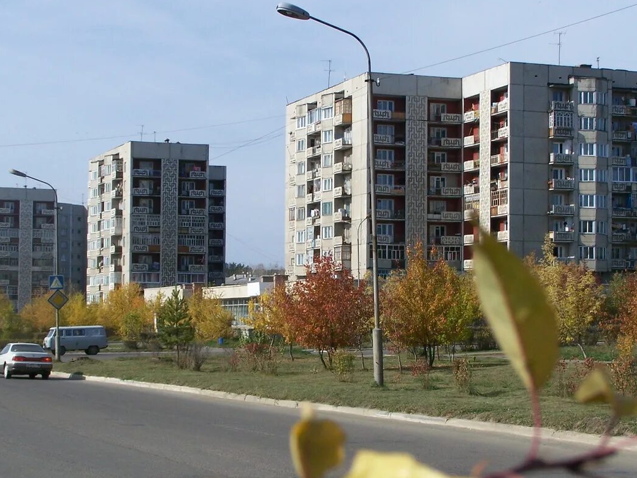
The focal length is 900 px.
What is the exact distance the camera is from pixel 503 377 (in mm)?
26805

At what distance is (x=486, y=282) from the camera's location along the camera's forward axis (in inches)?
26.3

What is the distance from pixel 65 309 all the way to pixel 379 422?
67.7m

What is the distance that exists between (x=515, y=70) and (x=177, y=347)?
44.9m

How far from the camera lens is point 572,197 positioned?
246 feet

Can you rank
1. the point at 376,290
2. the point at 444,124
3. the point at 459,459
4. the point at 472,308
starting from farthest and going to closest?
the point at 444,124 → the point at 472,308 → the point at 376,290 → the point at 459,459

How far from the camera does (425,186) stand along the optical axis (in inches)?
3137

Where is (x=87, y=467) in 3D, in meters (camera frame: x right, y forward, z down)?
(-2.94, 11.59, 2.91)

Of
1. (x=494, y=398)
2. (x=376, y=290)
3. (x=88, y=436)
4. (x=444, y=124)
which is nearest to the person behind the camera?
(x=88, y=436)

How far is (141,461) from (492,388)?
485 inches

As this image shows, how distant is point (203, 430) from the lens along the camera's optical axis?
617 inches

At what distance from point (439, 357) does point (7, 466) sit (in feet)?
94.1

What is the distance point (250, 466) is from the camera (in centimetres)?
1158

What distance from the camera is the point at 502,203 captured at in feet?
242

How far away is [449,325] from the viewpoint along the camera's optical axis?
106 ft

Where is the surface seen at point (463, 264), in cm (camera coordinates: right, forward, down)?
(1257, 7814, 221)

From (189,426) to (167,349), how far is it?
29279 millimetres

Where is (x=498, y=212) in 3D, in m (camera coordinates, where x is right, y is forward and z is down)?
(14.89, 74.51, -2.16)

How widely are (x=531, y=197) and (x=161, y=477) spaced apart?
216 feet

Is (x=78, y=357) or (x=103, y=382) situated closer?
(x=103, y=382)

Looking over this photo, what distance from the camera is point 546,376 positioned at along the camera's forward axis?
28.8 inches

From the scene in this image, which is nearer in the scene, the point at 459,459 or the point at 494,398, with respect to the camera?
the point at 459,459
